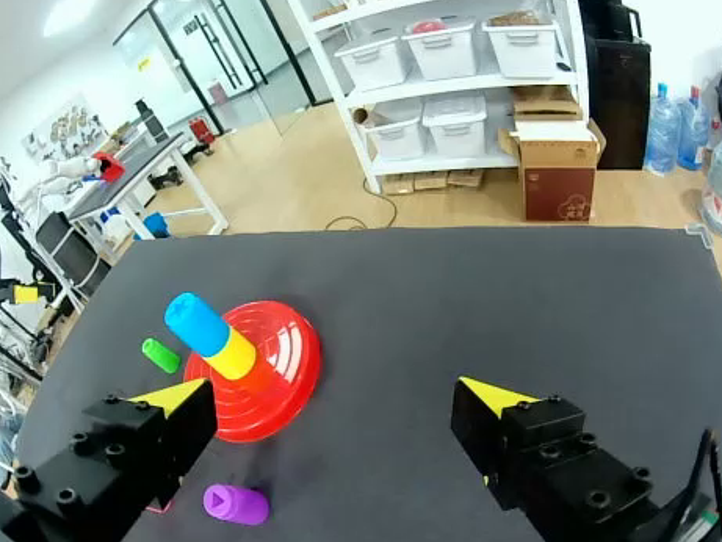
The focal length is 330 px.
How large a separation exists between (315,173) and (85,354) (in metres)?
1.944

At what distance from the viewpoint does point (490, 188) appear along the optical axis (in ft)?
4.945

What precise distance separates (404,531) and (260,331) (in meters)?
0.256

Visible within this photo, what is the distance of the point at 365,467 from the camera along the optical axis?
24.6 centimetres

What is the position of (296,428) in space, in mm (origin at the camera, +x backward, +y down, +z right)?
(-290, 152, -60)

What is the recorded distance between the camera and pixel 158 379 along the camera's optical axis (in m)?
0.388

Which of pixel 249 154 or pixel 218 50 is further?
pixel 218 50

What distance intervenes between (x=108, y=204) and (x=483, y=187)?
6.547 ft

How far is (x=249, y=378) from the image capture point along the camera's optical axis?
0.316 metres

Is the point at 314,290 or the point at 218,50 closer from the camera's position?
the point at 314,290

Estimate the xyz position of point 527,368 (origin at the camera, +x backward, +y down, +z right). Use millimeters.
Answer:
(-257, 86, 146)

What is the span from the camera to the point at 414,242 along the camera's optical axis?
0.407m

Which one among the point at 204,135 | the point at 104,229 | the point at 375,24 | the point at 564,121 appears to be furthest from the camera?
the point at 204,135

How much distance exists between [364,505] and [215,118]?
192.15 inches

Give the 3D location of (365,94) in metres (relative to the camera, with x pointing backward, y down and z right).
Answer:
(-1.382, -0.815, 0.029)

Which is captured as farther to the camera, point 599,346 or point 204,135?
point 204,135

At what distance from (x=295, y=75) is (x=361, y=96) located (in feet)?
9.007

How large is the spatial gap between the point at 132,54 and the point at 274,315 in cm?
544.8

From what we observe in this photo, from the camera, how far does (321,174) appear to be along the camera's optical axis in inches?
85.30

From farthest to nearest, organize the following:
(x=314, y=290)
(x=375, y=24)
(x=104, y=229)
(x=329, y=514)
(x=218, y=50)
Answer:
(x=218, y=50) → (x=104, y=229) → (x=375, y=24) → (x=314, y=290) → (x=329, y=514)

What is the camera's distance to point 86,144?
327.6 centimetres

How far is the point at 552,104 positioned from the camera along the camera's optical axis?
1115 millimetres

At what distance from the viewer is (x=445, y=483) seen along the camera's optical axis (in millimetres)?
217
